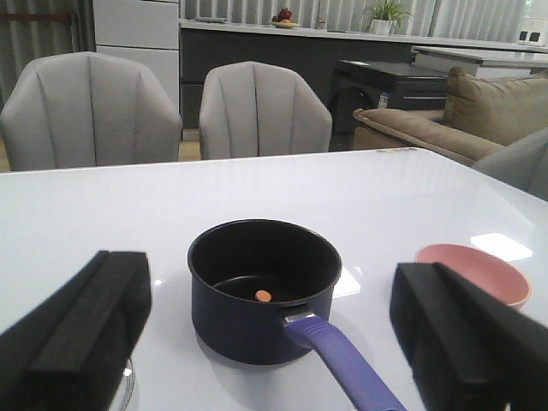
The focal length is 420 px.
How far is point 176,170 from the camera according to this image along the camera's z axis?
2.988 feet

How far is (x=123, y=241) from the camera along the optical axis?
631mm

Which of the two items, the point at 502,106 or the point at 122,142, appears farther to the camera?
the point at 502,106

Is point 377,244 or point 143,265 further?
point 377,244

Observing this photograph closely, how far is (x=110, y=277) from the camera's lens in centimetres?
9.4

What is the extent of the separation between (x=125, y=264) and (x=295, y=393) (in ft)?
1.177

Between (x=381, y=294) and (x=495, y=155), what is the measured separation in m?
0.736

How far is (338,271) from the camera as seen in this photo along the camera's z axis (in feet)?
1.455

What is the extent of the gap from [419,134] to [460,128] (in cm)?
41.1

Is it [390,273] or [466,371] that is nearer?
[466,371]

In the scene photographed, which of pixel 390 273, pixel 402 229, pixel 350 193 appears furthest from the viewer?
pixel 350 193

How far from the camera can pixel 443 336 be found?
0.269 ft

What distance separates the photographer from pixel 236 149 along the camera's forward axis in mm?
1463

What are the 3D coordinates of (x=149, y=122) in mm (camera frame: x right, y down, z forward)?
(-391, -201, 1314)

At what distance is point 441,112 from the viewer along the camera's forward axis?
86.65 inches

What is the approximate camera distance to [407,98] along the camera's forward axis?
2180 mm

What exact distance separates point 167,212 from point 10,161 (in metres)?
0.707

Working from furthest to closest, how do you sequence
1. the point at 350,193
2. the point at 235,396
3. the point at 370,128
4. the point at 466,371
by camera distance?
the point at 370,128
the point at 350,193
the point at 235,396
the point at 466,371

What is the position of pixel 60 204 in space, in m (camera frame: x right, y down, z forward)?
(-0.367, 0.030, 0.724)

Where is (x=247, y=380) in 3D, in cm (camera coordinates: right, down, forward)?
(-2.7, 19.0, 41.4)

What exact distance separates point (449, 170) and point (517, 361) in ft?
3.520

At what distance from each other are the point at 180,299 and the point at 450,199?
2.058ft

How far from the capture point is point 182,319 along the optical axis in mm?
485
